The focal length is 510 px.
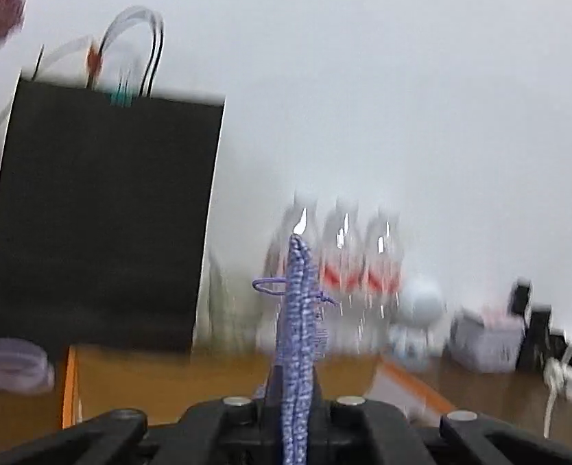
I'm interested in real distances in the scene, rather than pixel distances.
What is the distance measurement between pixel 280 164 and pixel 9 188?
36.4cm

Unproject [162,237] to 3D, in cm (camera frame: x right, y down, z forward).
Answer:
(-14.2, 0.5, 57.8)

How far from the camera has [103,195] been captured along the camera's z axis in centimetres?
55.7

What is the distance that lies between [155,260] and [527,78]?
0.675 metres

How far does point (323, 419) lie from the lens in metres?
0.106

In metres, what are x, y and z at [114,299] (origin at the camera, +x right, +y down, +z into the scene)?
(-0.199, 0.076, 0.570)

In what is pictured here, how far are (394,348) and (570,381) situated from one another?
291 millimetres

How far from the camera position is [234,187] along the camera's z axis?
27.77 inches

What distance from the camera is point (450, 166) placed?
2.565 feet

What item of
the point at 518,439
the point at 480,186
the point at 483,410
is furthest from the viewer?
the point at 480,186

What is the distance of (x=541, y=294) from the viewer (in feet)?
2.868

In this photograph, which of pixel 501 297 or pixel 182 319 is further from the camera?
pixel 501 297

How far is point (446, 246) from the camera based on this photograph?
2.637 feet

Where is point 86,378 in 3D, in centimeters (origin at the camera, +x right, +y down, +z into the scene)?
(-18.5, 13.3, 43.4)

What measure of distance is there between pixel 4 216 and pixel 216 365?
11.57 inches

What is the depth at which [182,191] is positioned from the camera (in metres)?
0.578

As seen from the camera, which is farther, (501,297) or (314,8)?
(501,297)

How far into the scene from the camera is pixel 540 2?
77.4 cm

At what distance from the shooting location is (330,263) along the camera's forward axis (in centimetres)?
70.5

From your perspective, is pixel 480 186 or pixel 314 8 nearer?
pixel 314 8

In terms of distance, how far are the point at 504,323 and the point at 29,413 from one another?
699 millimetres

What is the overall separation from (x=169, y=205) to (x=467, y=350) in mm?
528

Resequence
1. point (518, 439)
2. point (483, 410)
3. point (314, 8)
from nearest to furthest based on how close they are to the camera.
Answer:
point (518, 439) < point (483, 410) < point (314, 8)
